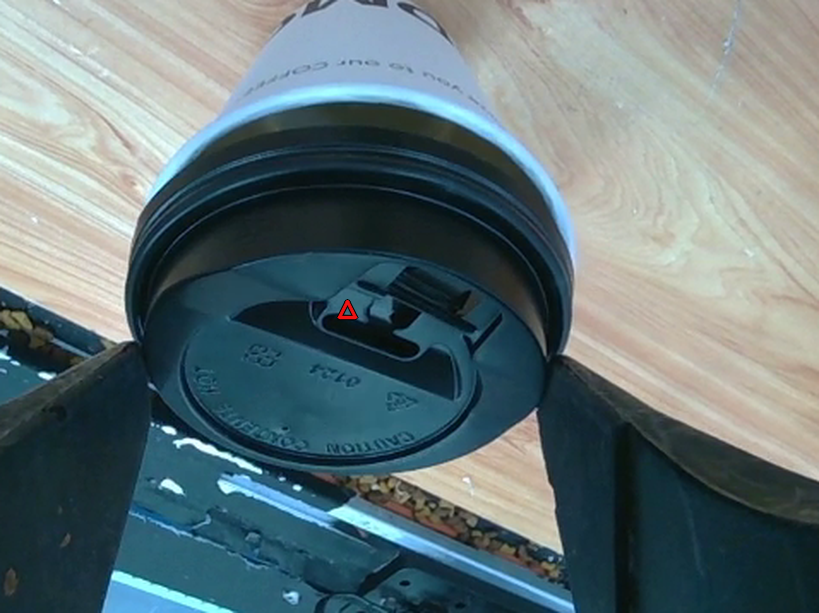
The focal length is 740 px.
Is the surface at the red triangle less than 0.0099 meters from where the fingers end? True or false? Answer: False
